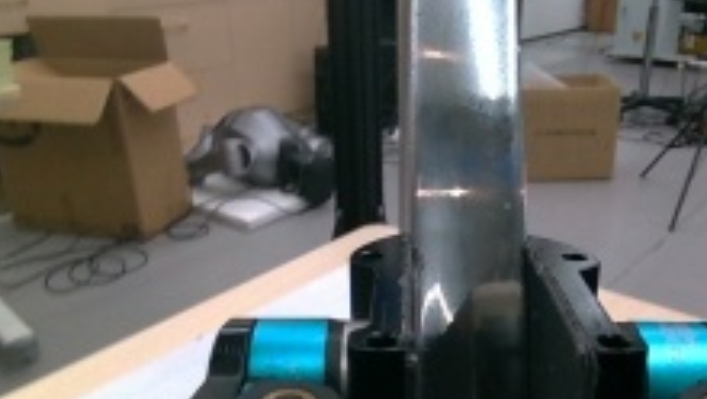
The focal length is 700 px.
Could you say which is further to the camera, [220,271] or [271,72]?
[271,72]

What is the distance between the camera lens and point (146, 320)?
181.9 cm

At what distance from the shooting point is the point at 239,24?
10.216ft

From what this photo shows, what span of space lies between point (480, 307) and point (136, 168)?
2234mm

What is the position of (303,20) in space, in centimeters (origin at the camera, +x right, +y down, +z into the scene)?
(-22.4, -82.5, 337.0)

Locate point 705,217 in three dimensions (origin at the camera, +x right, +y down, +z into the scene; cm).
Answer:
(125.5, 6.1, 240.3)

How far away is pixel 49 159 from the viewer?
7.411ft

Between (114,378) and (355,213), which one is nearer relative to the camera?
(114,378)

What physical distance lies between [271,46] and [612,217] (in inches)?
66.90

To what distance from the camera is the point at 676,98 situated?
12.060 feet

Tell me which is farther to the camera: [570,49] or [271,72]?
[570,49]

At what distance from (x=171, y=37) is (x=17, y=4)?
23.01 inches

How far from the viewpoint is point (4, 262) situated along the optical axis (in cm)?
217.3

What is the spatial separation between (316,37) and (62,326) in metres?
2.053

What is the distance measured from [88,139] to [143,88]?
0.235m

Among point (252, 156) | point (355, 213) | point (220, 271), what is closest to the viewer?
point (355, 213)

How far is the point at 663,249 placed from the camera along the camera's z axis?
216.8 centimetres

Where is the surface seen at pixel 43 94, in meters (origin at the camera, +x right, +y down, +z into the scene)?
(-0.899, -0.299, 2.132)

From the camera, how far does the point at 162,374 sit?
48.6 centimetres

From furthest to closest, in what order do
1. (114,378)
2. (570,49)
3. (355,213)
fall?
(570,49) → (355,213) → (114,378)

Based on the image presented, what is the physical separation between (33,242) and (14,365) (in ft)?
2.470

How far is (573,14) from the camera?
5.329 metres

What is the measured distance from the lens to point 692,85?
4.080 meters
